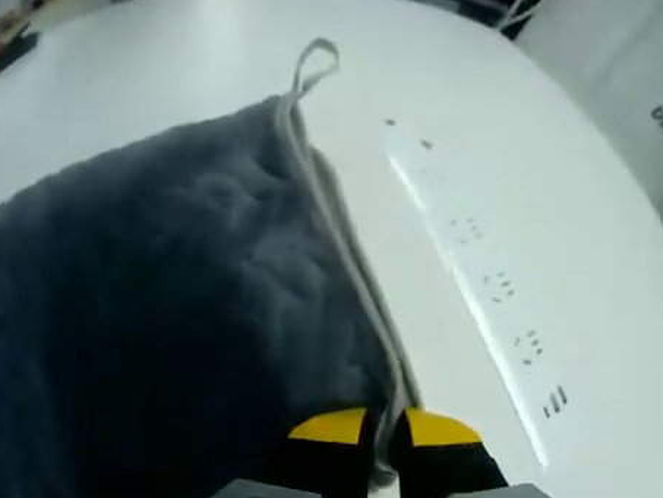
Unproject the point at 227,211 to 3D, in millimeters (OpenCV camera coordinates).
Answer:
(-47, -17, 134)

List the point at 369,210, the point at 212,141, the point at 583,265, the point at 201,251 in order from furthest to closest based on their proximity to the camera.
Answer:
1. the point at 583,265
2. the point at 369,210
3. the point at 212,141
4. the point at 201,251

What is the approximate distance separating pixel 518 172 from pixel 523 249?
93 mm

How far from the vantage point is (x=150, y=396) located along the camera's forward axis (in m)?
0.095

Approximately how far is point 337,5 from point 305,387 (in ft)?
1.657

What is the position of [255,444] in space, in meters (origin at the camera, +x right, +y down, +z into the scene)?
(-0.031, 0.071, 0.096)

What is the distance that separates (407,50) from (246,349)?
1.227 feet

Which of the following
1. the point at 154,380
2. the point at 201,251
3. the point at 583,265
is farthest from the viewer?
the point at 583,265

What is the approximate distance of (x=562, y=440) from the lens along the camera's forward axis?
0.401 ft

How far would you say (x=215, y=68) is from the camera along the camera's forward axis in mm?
222

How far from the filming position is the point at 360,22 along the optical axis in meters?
0.343

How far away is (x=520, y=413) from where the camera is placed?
0.423 ft

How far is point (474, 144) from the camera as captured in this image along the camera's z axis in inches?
9.48

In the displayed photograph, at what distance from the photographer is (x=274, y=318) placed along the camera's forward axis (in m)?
0.117

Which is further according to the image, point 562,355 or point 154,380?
point 562,355

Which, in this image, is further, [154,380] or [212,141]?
[212,141]

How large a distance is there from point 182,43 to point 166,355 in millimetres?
300

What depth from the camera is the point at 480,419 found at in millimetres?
125

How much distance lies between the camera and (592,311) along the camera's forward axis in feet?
0.584

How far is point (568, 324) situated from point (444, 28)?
541 millimetres

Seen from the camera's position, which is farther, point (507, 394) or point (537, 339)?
point (537, 339)

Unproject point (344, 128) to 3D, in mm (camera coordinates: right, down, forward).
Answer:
(7, -86, 209)

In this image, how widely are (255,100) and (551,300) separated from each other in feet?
0.840
